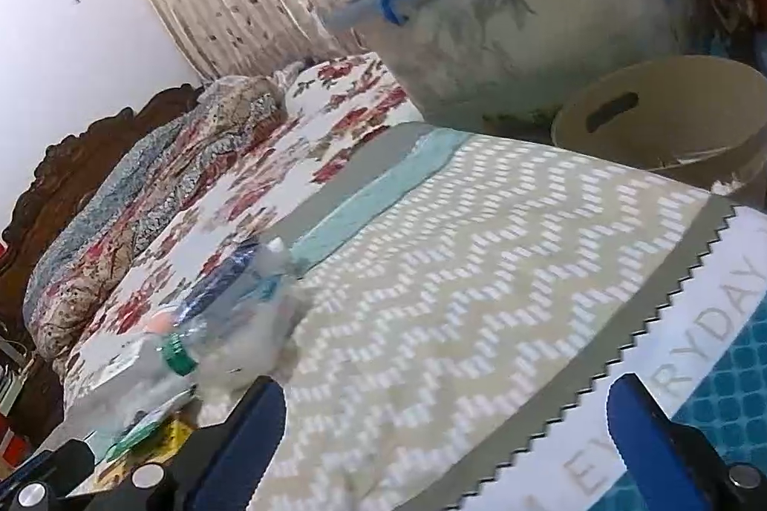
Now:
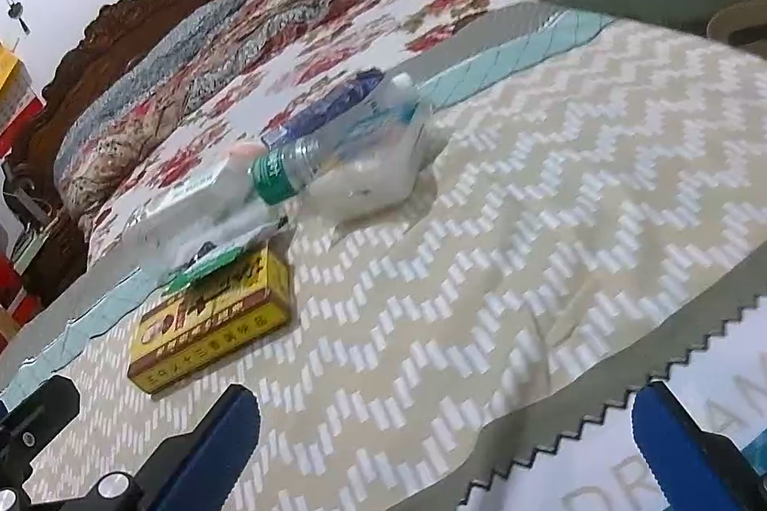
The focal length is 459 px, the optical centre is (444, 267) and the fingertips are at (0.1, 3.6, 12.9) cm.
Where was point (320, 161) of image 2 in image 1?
[210, 338]
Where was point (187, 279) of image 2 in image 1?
[124, 447]
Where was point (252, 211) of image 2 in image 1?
[171, 380]
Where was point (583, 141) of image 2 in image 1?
[411, 293]
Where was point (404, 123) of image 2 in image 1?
[266, 300]
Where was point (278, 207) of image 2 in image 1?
[188, 377]
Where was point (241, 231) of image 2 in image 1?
[162, 400]
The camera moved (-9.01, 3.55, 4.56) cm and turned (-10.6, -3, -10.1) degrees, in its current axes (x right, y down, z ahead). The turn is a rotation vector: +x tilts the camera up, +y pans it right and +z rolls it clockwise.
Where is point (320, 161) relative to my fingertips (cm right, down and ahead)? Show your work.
Match in image 1: (210, 338)
Lens distortion: too large to triangulate
Depth ≈ 30.3 cm
Right of the camera ≈ -8.6 cm
Down from the camera ≈ -7.3 cm
Offset = (right, down, depth) − fingertips = (-8.6, -7.3, 30.3) − (0.1, 3.6, 12.9) = (-8.7, -10.9, 17.4) cm
Is that point where the fingertips would close? no
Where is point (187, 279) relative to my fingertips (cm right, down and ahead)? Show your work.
Match in image 1: (124, 447)
Lens distortion: too large to triangulate
Depth ≈ 25.4 cm
Right of the camera ≈ -16.0 cm
Down from the camera ≈ 0.8 cm
Offset = (right, down, depth) − fingertips = (-16.0, 0.8, 25.4) − (0.1, 3.6, 12.9) = (-16.1, -2.8, 12.5) cm
Is that point where the fingertips would close? no
